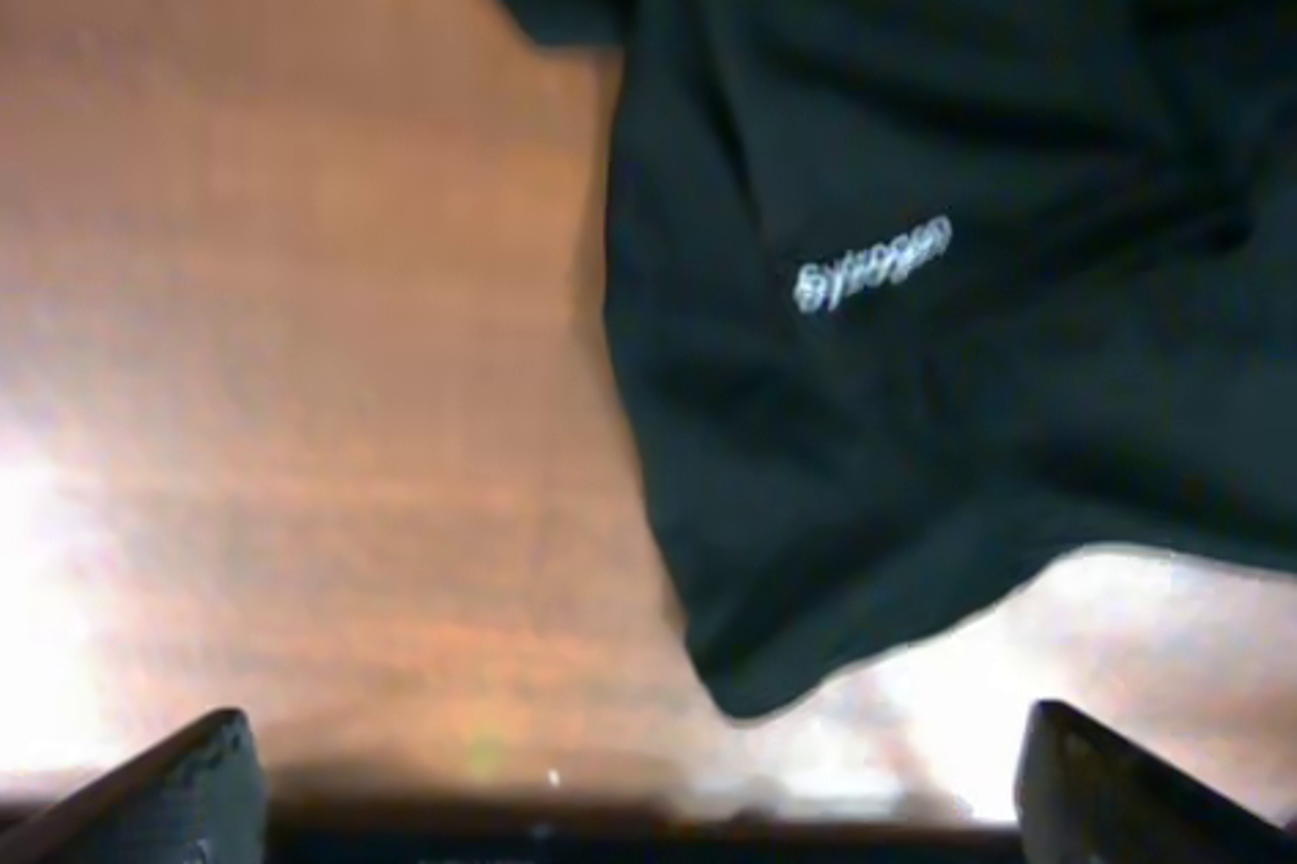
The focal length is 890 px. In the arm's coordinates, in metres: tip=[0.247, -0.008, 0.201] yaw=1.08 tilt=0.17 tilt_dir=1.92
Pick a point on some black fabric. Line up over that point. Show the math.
Black fabric: at (1068, 198)
Spot straight below the gripper: (573, 331)
Offset right in the picture: about 0.156 m
Offset up in the picture: about 0.045 m
Picture right, in the arm's axes = (cos(yaw), sin(yaw)) = (cos(1.08), sin(1.08)) = (0.471, 0.882)
Picture up, in the arm's axes = (-sin(yaw), cos(yaw)) = (-0.882, 0.471)
Move = offset right * picture right + offset up * picture up = 0.156 * (0.471, 0.882) + 0.045 * (-0.882, 0.471) = (0.034, 0.159) m
Goal = tip + move = (0.247, -0.008) + (0.034, 0.159) = (0.281, 0.151) m
Length of the move = sqrt(0.034^2 + 0.159^2) = 0.163 m
Lined up before moving (within 0.02 m)? 0.163 >= 0.02, so no
